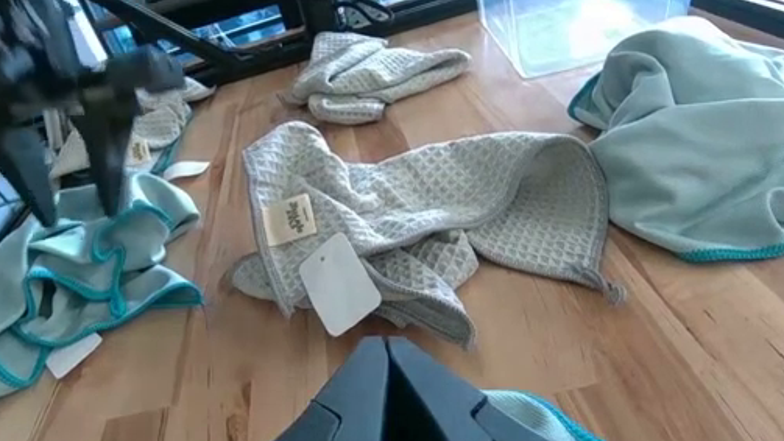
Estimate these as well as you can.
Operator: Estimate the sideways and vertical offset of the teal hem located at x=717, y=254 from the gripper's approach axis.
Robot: 18.3 cm right and 2.6 cm down
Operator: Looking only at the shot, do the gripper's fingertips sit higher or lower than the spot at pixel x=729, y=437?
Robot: Higher
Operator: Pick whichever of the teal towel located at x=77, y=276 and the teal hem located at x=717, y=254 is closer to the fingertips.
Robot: The teal hem
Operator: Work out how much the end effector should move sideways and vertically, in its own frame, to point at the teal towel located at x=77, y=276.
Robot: 19.8 cm left and 7.1 cm down
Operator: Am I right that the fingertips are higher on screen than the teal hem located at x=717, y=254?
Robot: No
